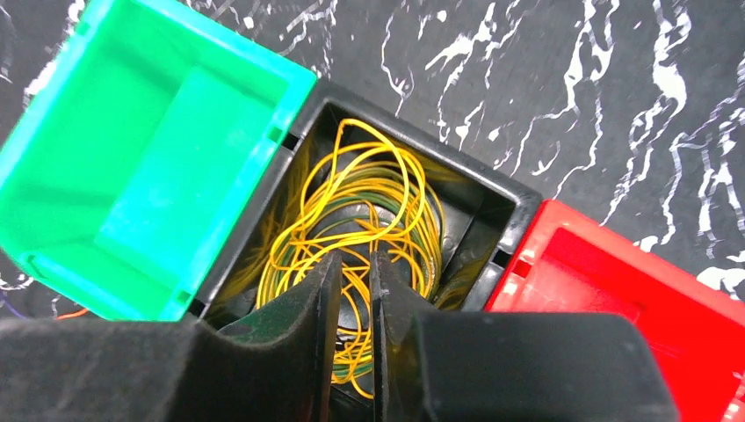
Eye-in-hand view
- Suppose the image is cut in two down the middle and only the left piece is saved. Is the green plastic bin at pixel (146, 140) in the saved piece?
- Yes
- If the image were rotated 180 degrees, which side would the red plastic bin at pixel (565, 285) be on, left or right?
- Left
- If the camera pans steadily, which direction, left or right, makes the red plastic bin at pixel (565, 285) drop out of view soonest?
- Left
